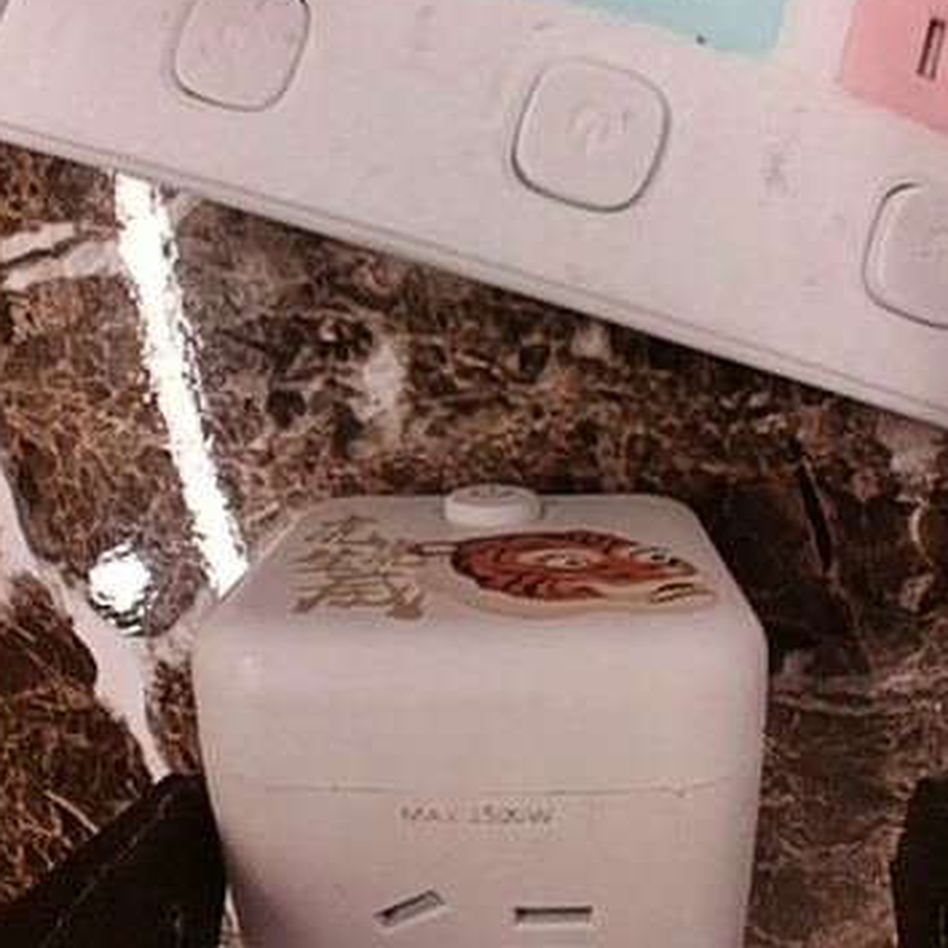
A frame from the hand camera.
Q1. Left or right of the gripper: the white power strip @ [721, 68]?
A1. right

Q2. how far to strafe and how far to raise or lower to aim at the white adapter cube
I need it in cm. Positive means right and up.
A2. (-0.7, 2.8)

Q3. find the forward offset of the white power strip @ [721, 68] from the fingertips along the tool axis
I need it in cm.
A3. 4.1

